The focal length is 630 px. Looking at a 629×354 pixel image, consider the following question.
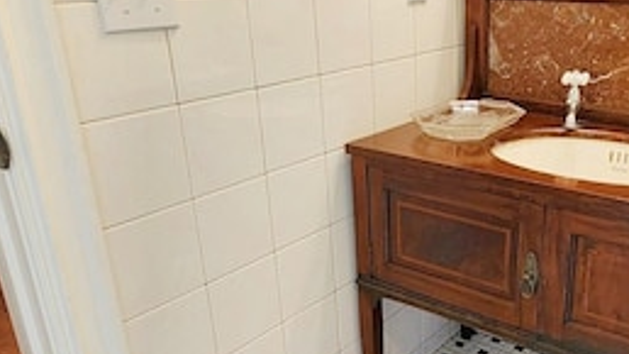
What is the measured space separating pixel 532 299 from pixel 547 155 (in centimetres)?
40

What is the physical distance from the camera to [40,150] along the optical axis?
0.94 meters

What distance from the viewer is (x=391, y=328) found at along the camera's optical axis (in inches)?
64.9

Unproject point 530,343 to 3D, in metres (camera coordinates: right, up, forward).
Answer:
(0.43, -0.33, 1.16)

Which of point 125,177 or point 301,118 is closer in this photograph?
point 125,177

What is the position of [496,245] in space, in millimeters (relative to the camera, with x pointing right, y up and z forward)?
(354, -132, 1160)

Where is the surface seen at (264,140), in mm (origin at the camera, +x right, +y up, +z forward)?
(-79, 65, 1215)

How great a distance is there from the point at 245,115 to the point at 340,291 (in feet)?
1.66

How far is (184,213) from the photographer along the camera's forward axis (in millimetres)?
1119

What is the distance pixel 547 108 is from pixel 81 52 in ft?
3.48

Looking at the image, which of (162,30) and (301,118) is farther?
(301,118)

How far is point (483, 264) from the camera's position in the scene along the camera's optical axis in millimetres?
1194

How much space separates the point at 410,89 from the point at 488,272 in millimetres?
527

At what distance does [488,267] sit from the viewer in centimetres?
119

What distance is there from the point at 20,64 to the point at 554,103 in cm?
114

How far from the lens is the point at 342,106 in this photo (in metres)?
1.35

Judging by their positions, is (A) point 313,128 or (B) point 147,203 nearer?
(B) point 147,203

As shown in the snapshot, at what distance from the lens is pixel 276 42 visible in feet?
3.90

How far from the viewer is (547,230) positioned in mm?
1068

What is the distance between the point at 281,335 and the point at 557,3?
0.99 meters

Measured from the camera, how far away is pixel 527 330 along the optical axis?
1.16 m
